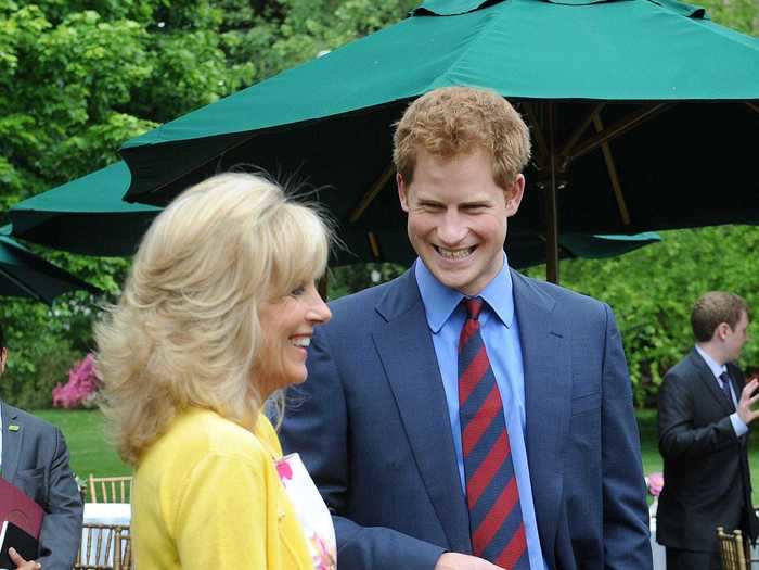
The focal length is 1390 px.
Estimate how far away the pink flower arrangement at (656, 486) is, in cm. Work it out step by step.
Edges: (655, 473), (655, 497)
Physical size ≈ 15.2 cm
Apparent size = 497 − 473 = 24 px
Depth = focal length × physical size / apparent size = 1390 × 15.2 / 24 = 880.3 cm
